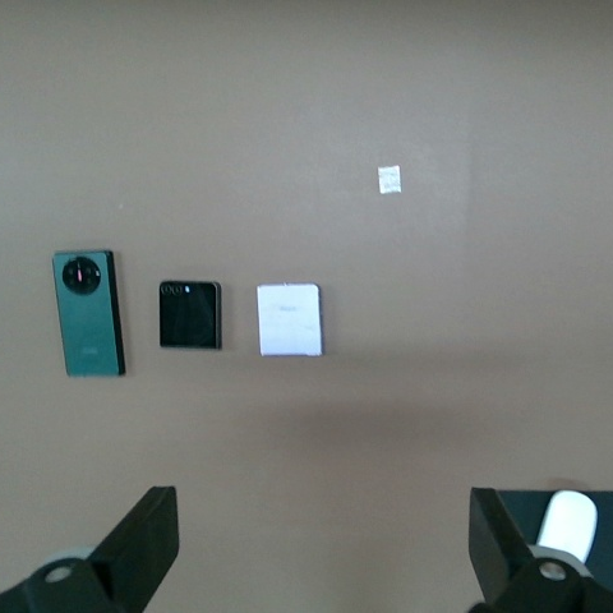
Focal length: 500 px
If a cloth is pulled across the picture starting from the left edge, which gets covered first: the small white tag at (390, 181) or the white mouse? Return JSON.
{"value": "the small white tag"}
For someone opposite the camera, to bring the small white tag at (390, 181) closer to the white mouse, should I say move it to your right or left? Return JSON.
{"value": "left"}
